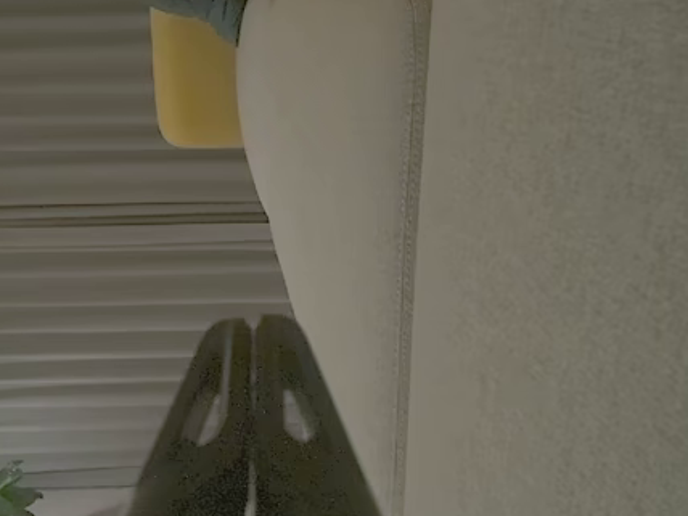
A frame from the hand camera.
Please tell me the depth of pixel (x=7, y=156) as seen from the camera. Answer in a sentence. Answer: Relative to the camera, pixel (x=7, y=156) sits at a depth of 148.4 in.
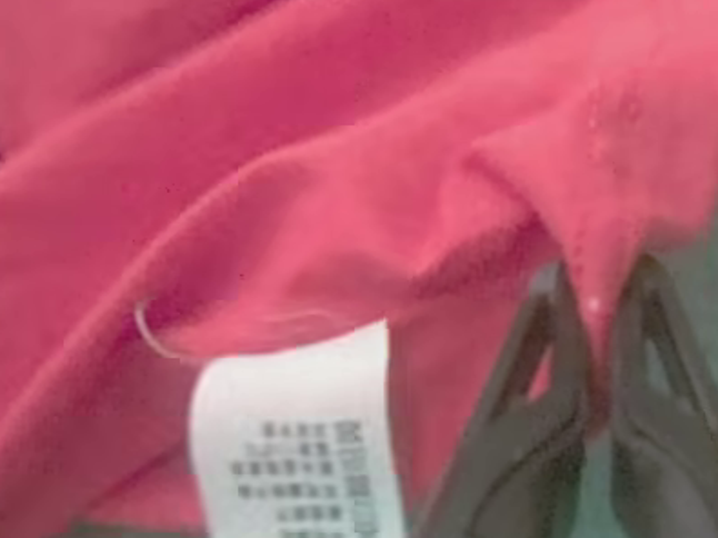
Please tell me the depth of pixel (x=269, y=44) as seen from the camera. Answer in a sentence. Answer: Relative to the camera, pixel (x=269, y=44) sits at a depth of 6.6 in.
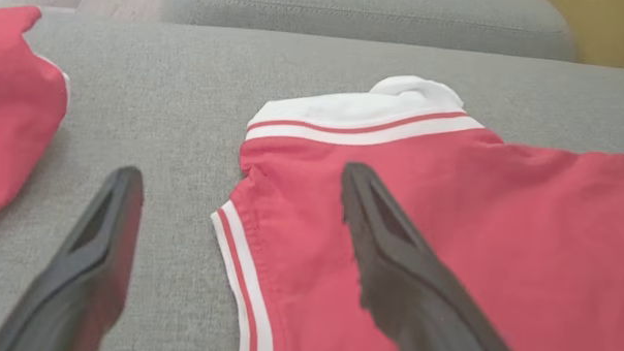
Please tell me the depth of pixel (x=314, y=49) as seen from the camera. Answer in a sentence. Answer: Relative to the camera, pixel (x=314, y=49) sits at a depth of 17.3 in.
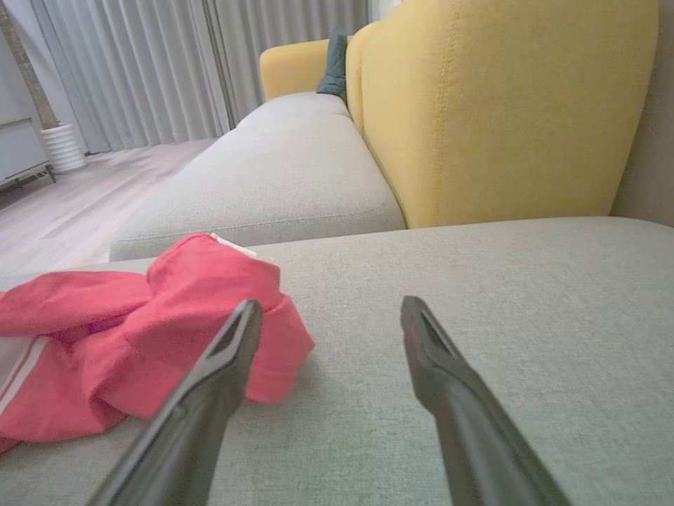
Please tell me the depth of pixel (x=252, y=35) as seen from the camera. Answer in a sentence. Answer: Relative to the camera, pixel (x=252, y=35) sits at a depth of 130.5 in.
